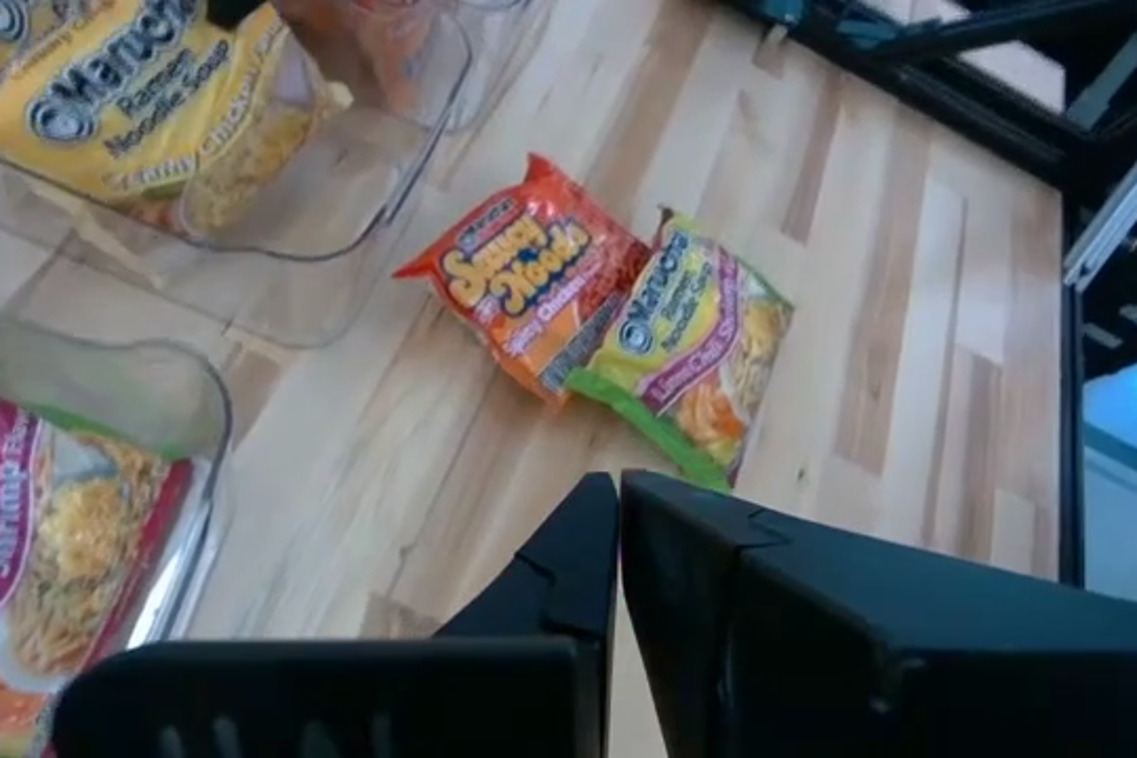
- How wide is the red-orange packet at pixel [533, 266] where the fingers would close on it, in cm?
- About 10.0 centimetres
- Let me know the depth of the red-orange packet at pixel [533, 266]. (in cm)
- About 37.9 centimetres
